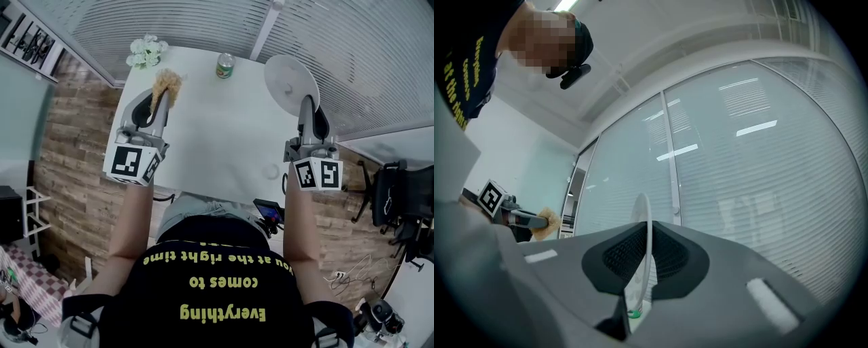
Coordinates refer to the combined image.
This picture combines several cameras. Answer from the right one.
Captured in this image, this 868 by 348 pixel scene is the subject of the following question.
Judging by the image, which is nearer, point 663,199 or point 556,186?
point 663,199

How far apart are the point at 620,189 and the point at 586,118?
2670mm

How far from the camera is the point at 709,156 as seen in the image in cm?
44.5

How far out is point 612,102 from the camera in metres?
2.048

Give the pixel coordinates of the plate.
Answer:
(650,239)

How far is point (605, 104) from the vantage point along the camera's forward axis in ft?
6.783

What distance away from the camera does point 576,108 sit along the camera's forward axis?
6.683ft

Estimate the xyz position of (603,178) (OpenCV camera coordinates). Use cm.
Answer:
(-43.9, 5.4, 89.8)

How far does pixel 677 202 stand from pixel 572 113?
10.136 feet

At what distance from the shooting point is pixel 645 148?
72.7 centimetres

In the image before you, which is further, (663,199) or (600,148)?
(600,148)

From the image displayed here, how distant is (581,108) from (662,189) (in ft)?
9.175

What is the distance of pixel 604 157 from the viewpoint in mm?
1053

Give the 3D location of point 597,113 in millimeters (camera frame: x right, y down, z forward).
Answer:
(-1345, -1494, 2231)

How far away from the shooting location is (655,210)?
498 mm

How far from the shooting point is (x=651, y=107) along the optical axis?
0.951m

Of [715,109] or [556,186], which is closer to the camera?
[715,109]

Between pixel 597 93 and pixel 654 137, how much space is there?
2.081 m
